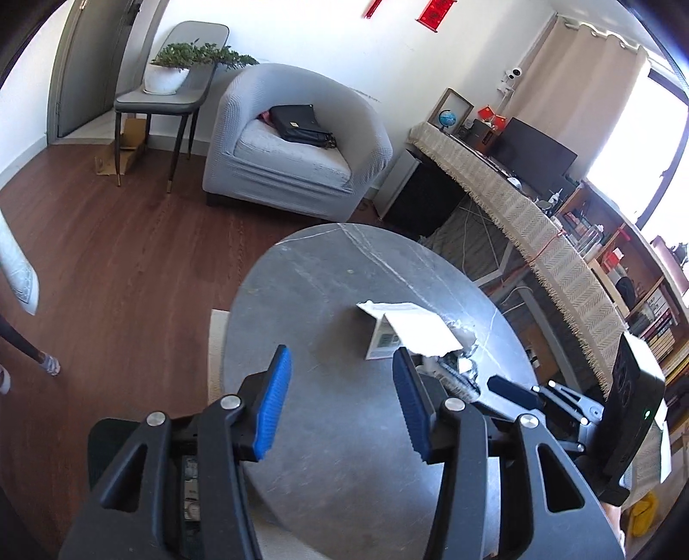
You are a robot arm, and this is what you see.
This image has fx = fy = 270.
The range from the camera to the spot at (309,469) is 6.1in.
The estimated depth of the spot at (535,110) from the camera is 42.6in.
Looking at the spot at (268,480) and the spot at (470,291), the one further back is the spot at (470,291).
